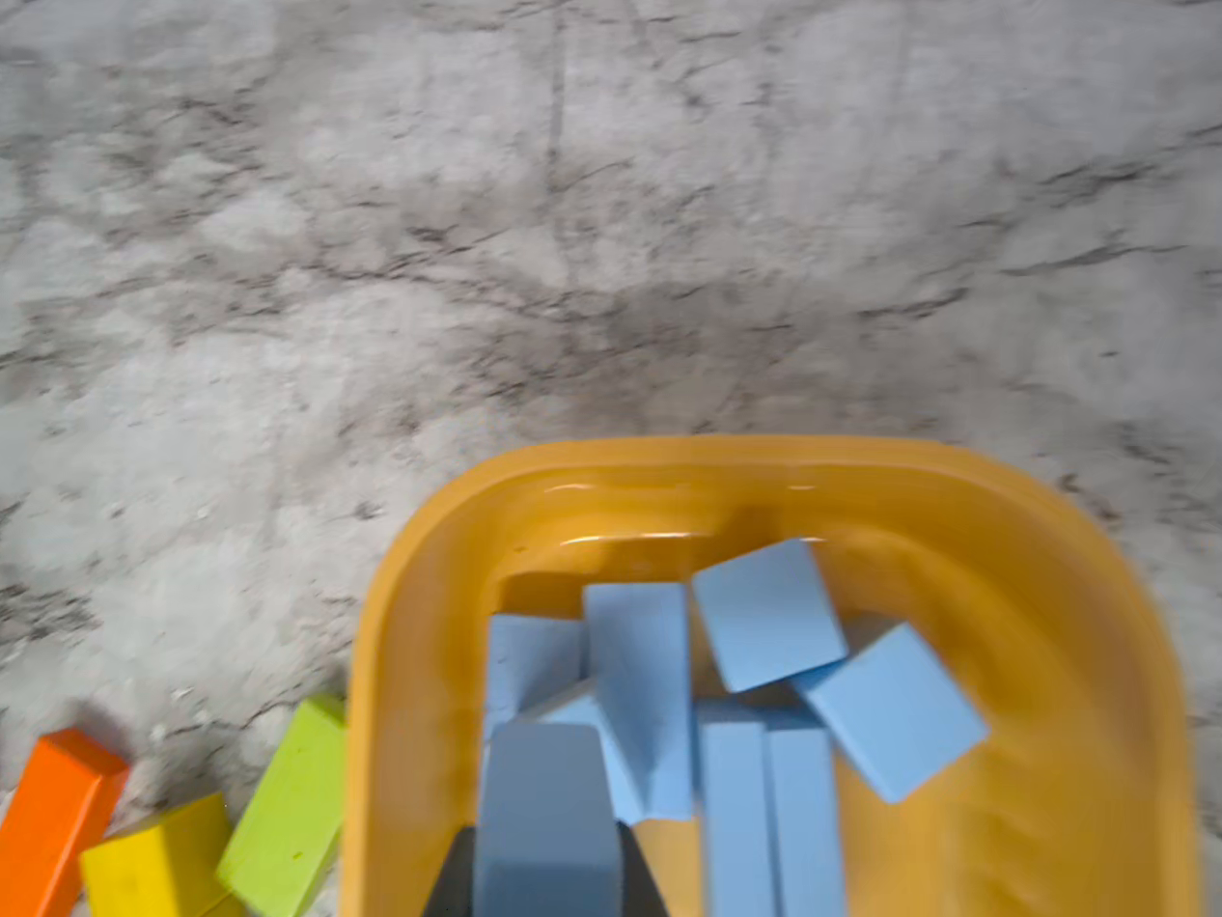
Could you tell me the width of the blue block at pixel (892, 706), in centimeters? 3.1 centimeters
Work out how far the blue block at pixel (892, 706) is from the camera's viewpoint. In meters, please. 0.158 meters
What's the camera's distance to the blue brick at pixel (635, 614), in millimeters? 187 millimeters
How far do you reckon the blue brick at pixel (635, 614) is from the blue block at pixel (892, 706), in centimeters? 6.7 centimeters
